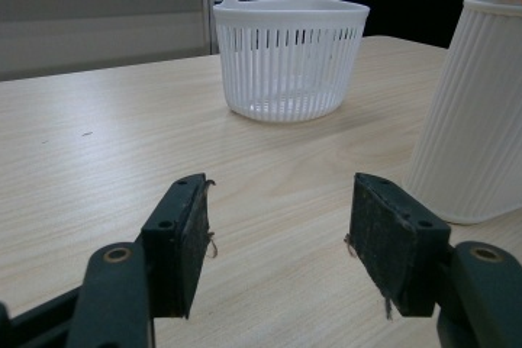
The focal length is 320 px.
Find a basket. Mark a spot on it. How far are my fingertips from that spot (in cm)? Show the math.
Where the fingertips would meet: pixel (282, 195), depth: about 11.4 cm
Basket: pixel (290, 39), depth: about 25.1 cm
Forward = object depth - fingertip depth = 25.1 - 11.4 = 13.7 cm
Right of the fingertips: about 1.9 cm
Down from the fingertips: about -11.5 cm
Total distance = sqrt(forward^2 + right^2 + down^2) = sqrt(13.7^2 + 1.9^2 + (-11.5)^2) = 18.0 cm
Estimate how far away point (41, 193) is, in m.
0.207
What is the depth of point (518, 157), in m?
0.165
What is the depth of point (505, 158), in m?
0.165
